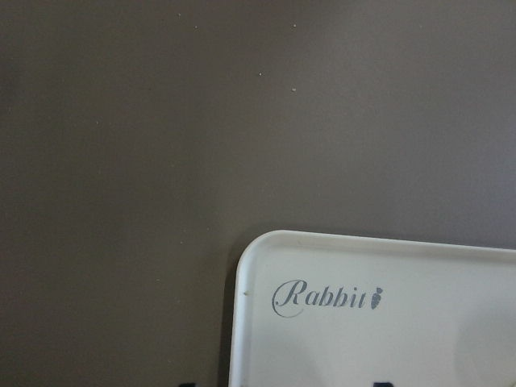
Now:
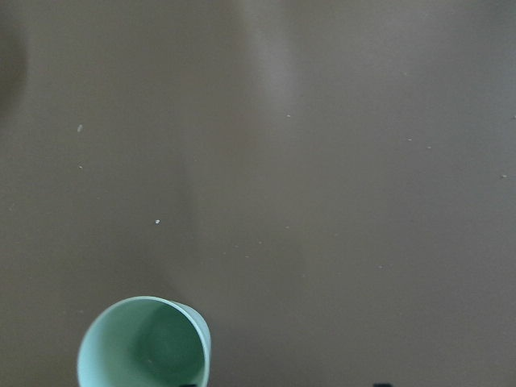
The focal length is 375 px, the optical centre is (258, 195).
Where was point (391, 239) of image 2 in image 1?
[129, 104]
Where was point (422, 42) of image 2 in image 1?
out of view
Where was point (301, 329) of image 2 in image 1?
out of view
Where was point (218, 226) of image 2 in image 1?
out of view
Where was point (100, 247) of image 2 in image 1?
out of view
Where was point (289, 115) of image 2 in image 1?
out of view
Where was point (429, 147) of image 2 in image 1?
[204, 31]
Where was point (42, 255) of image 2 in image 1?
out of view
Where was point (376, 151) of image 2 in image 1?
[147, 19]
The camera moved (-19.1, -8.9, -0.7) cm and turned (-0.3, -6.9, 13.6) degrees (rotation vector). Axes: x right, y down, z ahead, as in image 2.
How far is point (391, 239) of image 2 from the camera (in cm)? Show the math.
Match in image 1: (129, 104)
Lens distortion: small
With the camera's turn undone = (129, 104) rotated by (0.3, 6.9, -13.6) degrees = (160, 132)
Parallax in x = 160 - 391 = -231 px
Pixels from centre = 160 - 258 = -98 px
Depth = (focal length * move right - pixels from centre * move ahead) / parallax = (375 * (-19.1) - (-98) * (-0.7)) / (-231) = (-7162.5 - 68.6) / (-231) = -7231.1 / (-231) = 31.3 cm
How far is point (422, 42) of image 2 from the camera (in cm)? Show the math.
Match in image 1: out of view, so can't triangulate
Estimated depth ≈ 35.5 cm
